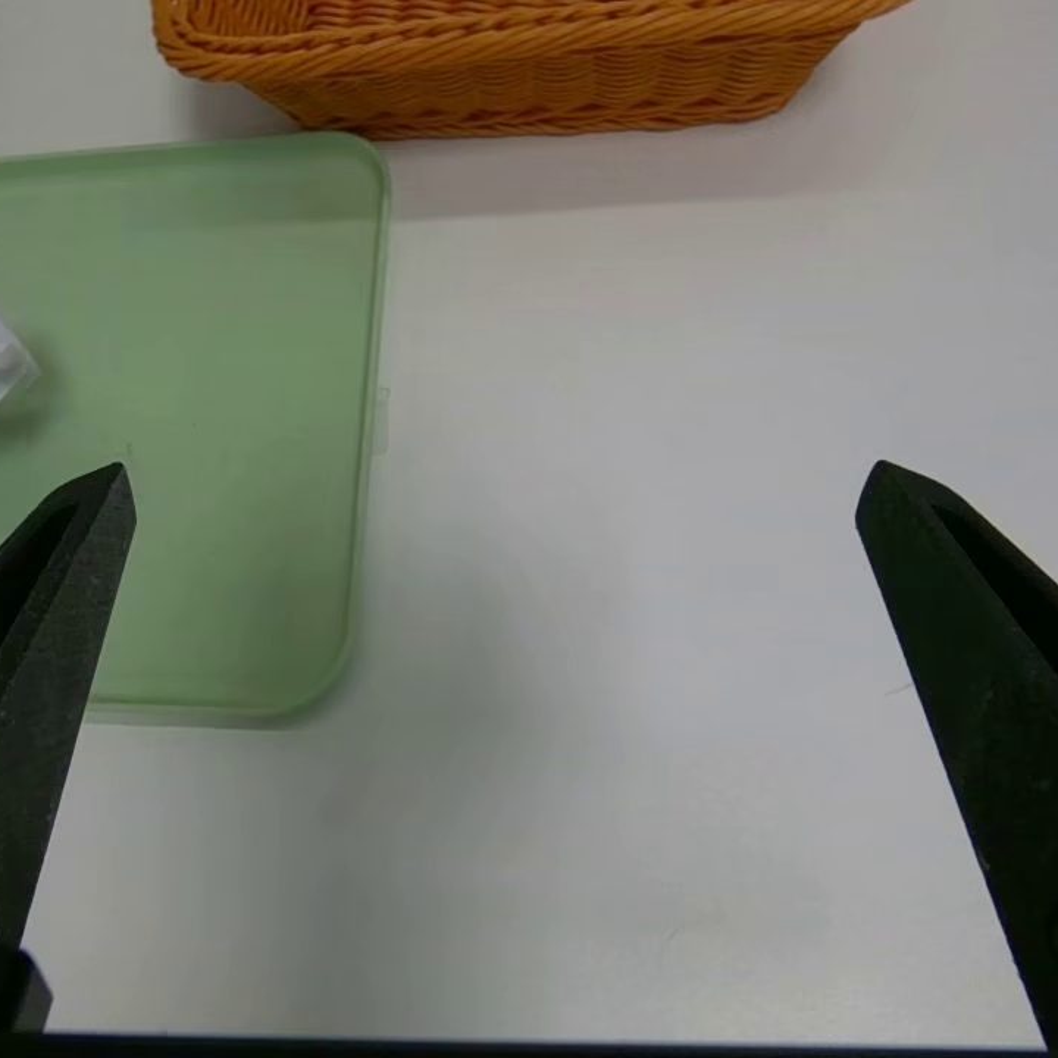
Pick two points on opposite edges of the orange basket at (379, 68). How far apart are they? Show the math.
Physical span ≈ 25.1 cm
Edge pixels: (177, 69), (813, 69)
Span in pixels = 813 - 177 = 636 px
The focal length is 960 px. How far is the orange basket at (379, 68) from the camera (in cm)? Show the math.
Distance from the camera = focal length · physical span / span in pixels = 960 · 25.1 / 636 = 37.9 cm
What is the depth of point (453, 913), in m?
0.325
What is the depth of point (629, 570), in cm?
35.5
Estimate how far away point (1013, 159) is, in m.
0.388
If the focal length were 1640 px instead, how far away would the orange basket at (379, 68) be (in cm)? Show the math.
Distance from the camera = focal length · physical span / span in pixels = 1640 · 25.1 / 636 = 64.7 cm
